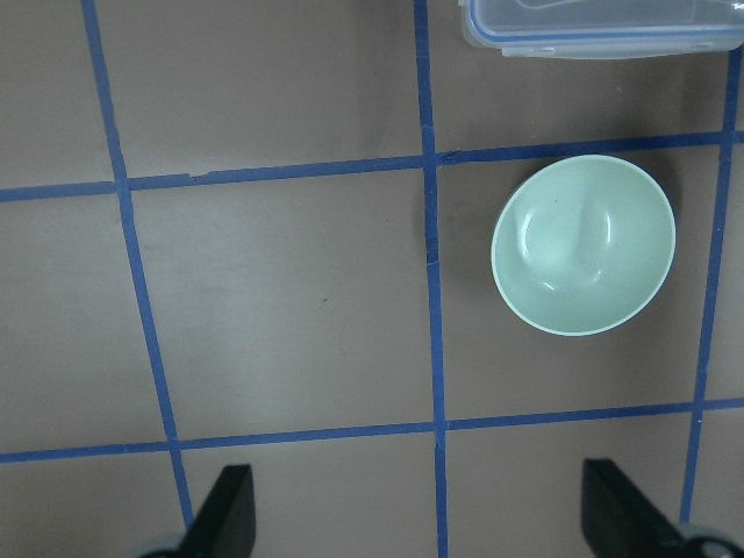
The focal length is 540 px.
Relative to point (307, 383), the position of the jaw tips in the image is lower.
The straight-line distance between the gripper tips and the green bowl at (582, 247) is 0.338 metres.
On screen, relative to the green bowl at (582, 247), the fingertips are lower.
